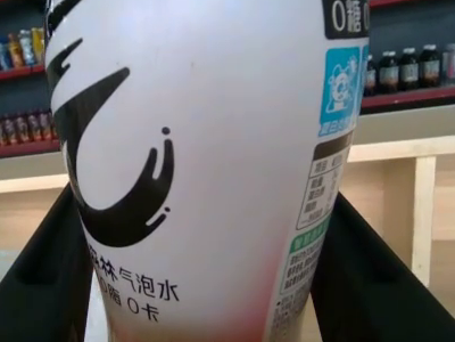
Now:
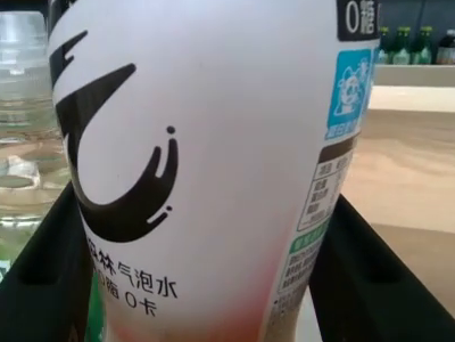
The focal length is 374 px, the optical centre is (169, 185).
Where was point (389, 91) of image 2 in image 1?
hidden
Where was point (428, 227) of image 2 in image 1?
hidden
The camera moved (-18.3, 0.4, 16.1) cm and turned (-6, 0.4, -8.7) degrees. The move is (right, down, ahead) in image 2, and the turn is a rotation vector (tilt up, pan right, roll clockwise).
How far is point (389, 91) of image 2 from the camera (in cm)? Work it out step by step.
Match in image 1: hidden, so can't triangulate
Estimated depth ≈ 28.9 cm
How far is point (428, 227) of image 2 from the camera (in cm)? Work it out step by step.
Match in image 1: hidden, so can't triangulate
Estimated depth ≈ 43.9 cm
